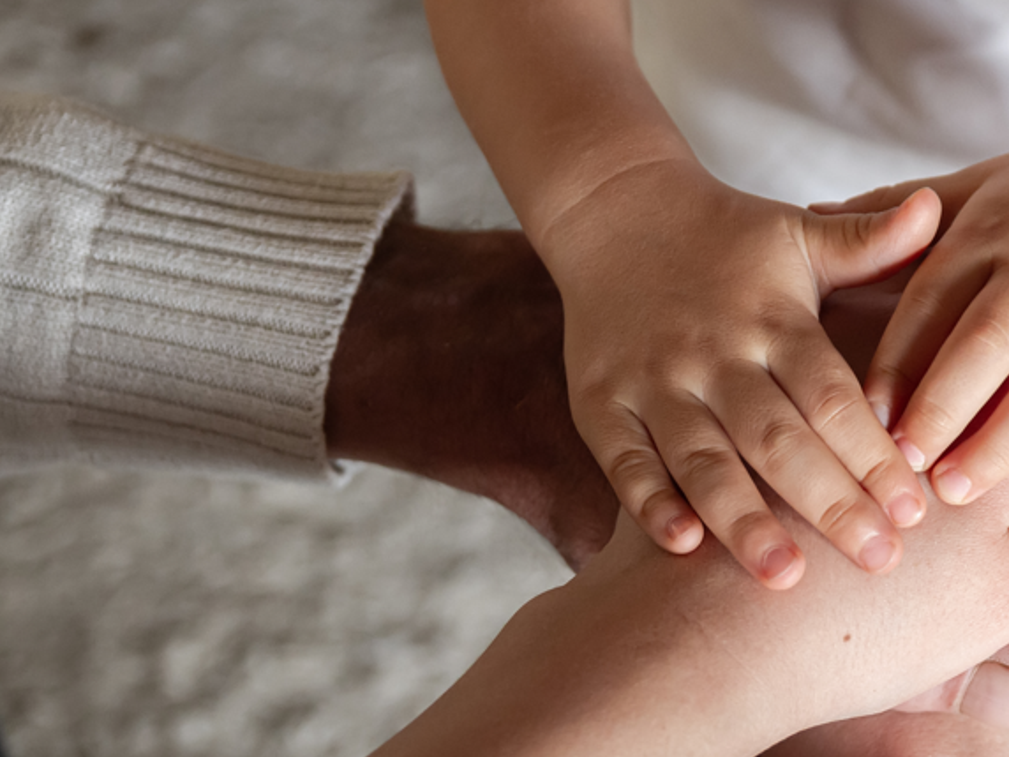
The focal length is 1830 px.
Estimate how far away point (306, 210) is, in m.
0.499
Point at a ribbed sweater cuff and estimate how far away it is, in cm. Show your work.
Position in the image: (221, 307)
Edge pixels: (133, 463), (295, 170)
Size in pixels = √((295 - 133)² + (463 - 170)²) = 335 px
True size ≈ 9.0 cm
Depth = focal length × true size / size in pixels = 1830 × 9.0 / 335 = 49.2 cm
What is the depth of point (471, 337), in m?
0.507
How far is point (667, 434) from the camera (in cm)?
41.1
